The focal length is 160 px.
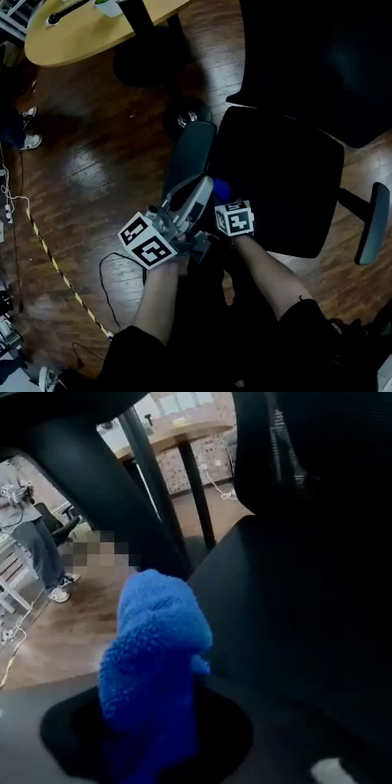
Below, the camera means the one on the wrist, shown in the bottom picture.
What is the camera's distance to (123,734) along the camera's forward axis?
57 mm

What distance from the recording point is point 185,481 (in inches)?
93.20

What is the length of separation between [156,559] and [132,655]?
0.133 m

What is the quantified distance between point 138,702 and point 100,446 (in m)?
0.170

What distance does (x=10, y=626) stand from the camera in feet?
3.357

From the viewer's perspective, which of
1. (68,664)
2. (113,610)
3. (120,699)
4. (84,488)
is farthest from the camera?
(113,610)

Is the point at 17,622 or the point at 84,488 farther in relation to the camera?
the point at 17,622

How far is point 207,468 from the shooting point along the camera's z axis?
227.8 centimetres

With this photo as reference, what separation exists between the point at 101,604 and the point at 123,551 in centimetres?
109.6

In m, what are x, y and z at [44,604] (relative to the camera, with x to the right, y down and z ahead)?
(-1.518, 0.172, 1.209)

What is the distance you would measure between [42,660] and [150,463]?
126.6 cm

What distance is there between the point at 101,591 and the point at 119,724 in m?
1.319

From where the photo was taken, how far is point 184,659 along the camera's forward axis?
70mm

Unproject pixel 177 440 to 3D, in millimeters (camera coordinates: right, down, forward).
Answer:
(-33, -548, 494)

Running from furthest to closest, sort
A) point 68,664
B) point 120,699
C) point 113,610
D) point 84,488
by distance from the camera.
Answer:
1. point 113,610
2. point 68,664
3. point 84,488
4. point 120,699

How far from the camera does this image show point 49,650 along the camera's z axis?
0.790m

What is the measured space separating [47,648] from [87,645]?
0.390 m

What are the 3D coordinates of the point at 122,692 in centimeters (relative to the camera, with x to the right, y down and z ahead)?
(-2.9, 4.5, 5.8)

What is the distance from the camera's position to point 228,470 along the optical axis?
228.5 cm

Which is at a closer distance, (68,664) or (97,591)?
(68,664)

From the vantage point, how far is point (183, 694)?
0.068m

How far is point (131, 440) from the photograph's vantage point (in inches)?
11.44

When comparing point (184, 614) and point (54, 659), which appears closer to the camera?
point (184, 614)
